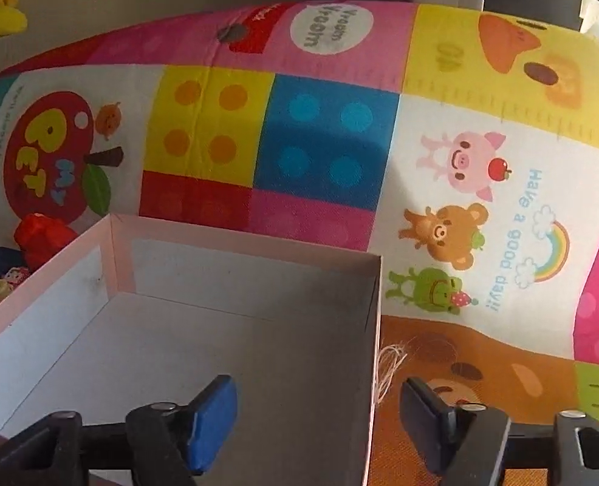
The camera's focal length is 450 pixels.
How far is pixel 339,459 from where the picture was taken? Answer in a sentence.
The z-distance from the camera to pixel 339,459 is 21.4 centimetres.

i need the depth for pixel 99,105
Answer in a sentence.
The depth at pixel 99,105 is 36.9 centimetres.

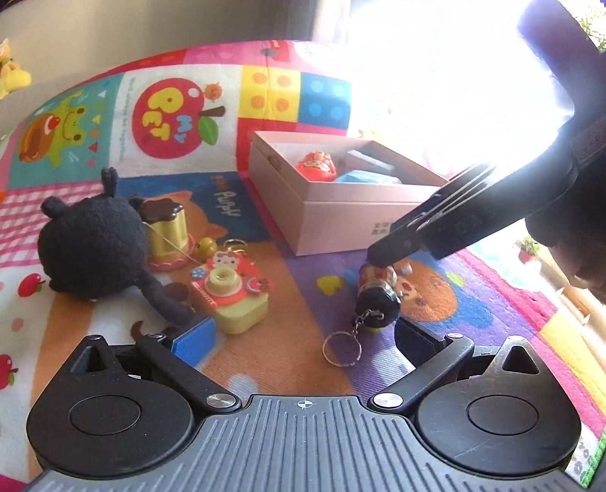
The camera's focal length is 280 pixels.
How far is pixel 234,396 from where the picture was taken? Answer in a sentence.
The z-distance from the camera to pixel 234,396 is 6.4 centimetres.

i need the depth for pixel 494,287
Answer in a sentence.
The depth at pixel 494,287 is 25.0 centimetres.

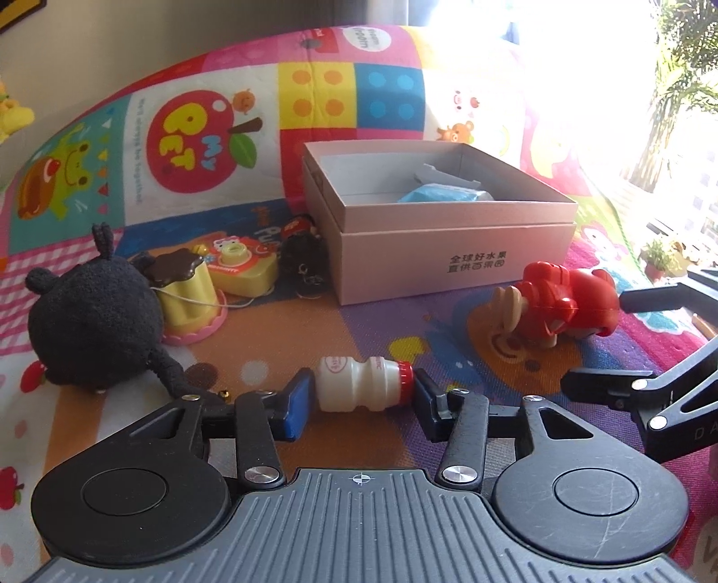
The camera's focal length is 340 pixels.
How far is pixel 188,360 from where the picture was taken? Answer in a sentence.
The z-distance from the camera to pixel 188,360 is 17.7 centimetres.

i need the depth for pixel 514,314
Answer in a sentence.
The depth at pixel 514,314 is 17.6 centimetres.

